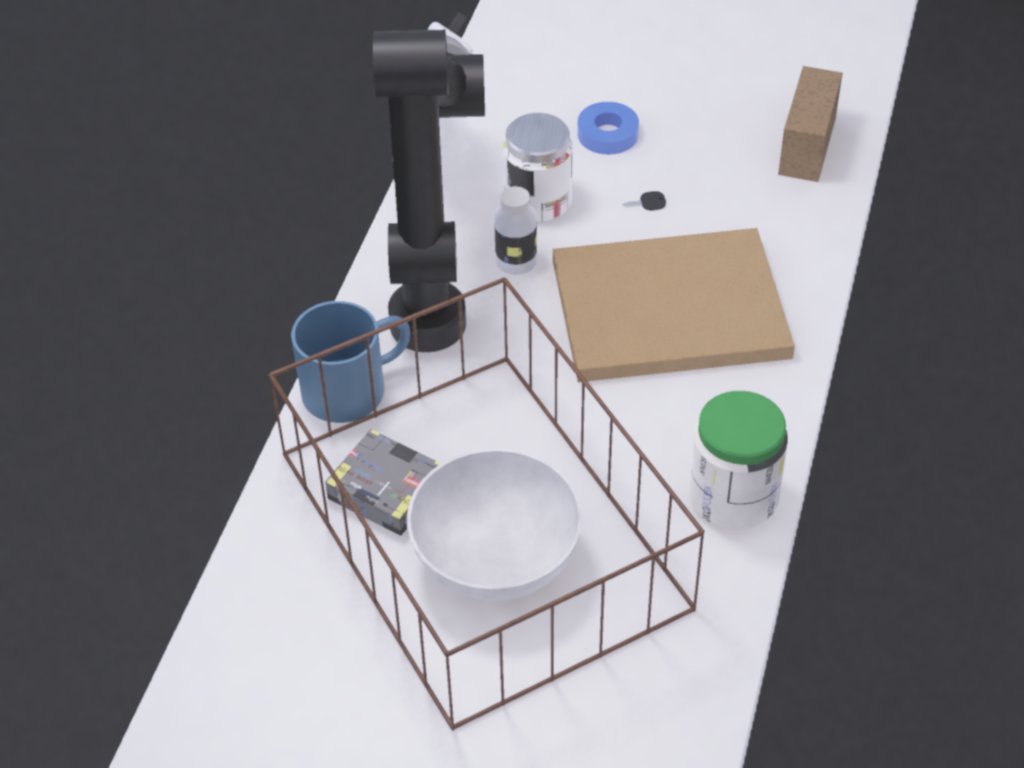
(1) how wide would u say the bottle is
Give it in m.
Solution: Around 0.04m
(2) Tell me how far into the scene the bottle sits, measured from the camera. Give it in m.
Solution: Around 1.88m
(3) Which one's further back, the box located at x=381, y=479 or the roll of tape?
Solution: The roll of tape
